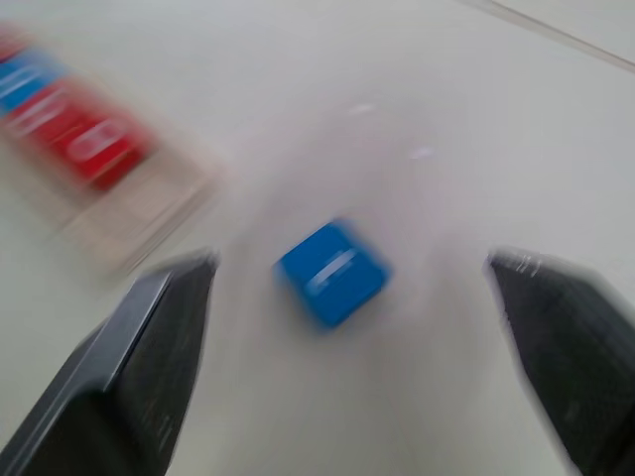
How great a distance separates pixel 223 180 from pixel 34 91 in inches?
4.06

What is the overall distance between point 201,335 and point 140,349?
0.084ft

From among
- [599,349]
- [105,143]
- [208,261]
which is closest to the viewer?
[599,349]

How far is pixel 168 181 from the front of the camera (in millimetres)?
170

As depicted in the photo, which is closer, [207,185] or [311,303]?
[311,303]

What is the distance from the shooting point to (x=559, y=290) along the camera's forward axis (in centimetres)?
7.2

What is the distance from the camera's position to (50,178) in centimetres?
17.2

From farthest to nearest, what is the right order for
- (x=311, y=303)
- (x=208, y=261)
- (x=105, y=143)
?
1. (x=105, y=143)
2. (x=311, y=303)
3. (x=208, y=261)

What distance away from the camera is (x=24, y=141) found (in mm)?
176

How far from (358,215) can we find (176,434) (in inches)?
4.12

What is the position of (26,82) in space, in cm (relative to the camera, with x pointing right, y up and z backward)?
(-13.6, 7.4, -18.5)

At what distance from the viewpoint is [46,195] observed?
0.169 m

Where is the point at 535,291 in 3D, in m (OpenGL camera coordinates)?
(0.045, -0.011, -0.078)

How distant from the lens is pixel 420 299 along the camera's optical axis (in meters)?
0.135

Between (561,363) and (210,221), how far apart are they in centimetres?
12.8

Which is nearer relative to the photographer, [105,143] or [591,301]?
[591,301]

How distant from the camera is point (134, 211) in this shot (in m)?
0.164

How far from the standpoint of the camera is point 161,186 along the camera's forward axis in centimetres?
16.9

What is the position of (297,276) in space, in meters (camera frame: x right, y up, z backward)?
(-0.005, -0.013, -0.135)

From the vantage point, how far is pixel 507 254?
13.5 cm

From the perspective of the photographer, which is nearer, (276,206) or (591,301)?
(591,301)

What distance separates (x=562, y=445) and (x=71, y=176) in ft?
0.620

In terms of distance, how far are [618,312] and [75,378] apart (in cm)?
8.5
